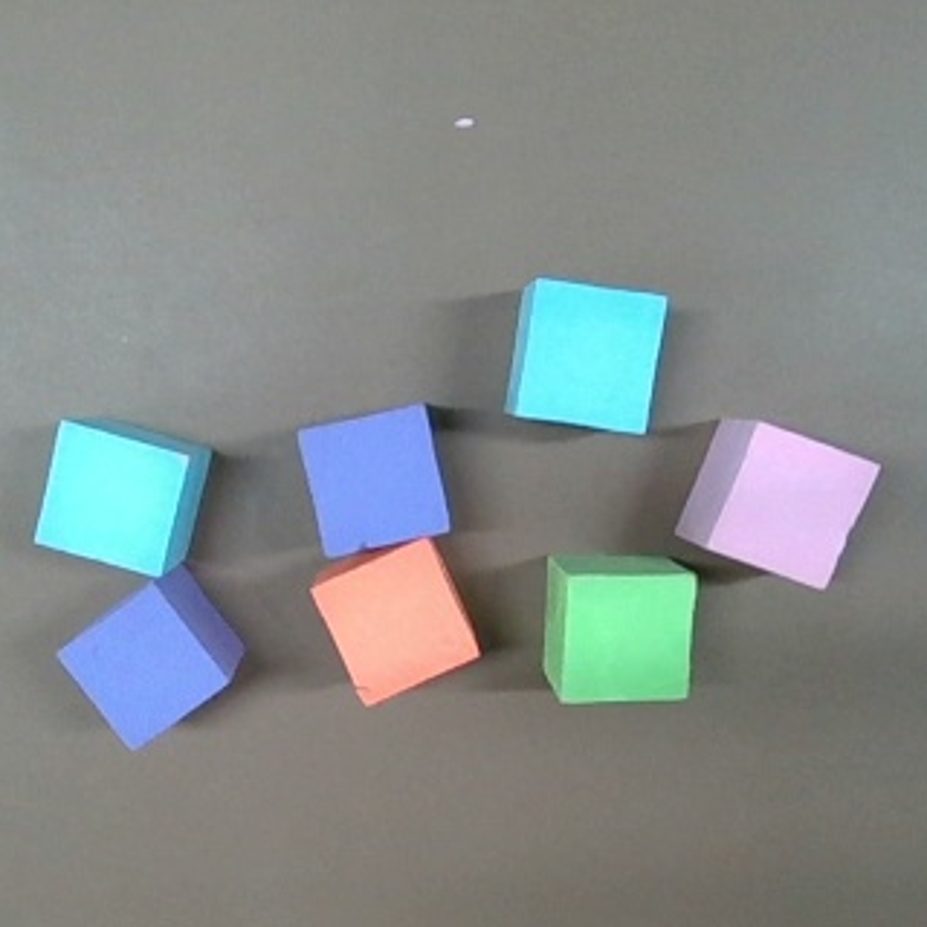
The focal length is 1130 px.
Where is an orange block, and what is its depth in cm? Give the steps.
Position in the image: (392, 606)
Opposite edges: (366, 554), (425, 683)
Apparent size = √((425 - 366)² + (683 - 554)²) = 142 px
Physical size ≈ 6.7 cm
Depth = focal length · physical size / apparent size = 1130 · 6.7 / 142 = 53.3 cm
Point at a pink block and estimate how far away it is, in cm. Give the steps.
Position in the image: (777, 499)
Opposite edges: (753, 567), (801, 436)
Apparent size = √((801 - 753)² + (567 - 436)²) = 140 px
Physical size ≈ 6.2 cm
Depth = focal length · physical size / apparent size = 1130 · 6.2 / 140 = 50.0 cm
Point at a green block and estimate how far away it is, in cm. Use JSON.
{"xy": [624, 612], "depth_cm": 51.9}
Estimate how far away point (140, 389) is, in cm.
56.5
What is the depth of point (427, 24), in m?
0.53
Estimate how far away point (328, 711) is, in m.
0.59
